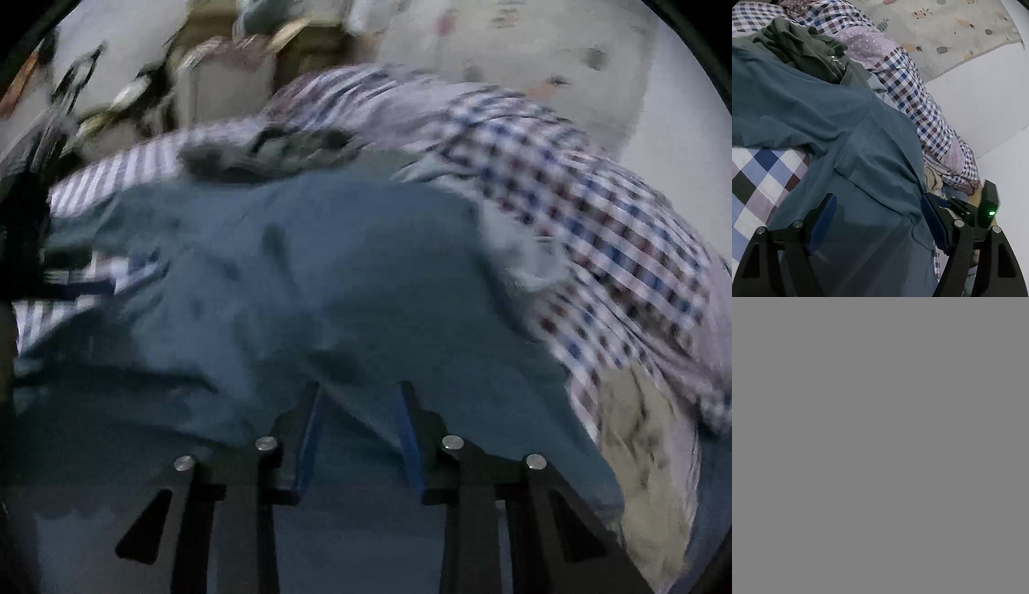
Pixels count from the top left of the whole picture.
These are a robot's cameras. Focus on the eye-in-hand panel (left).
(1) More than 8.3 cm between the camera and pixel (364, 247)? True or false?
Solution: True
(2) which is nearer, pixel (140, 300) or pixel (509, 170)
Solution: Pixel (140, 300)
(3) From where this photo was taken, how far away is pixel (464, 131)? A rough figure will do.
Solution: 41 cm
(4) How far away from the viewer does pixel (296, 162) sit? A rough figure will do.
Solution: 43 cm
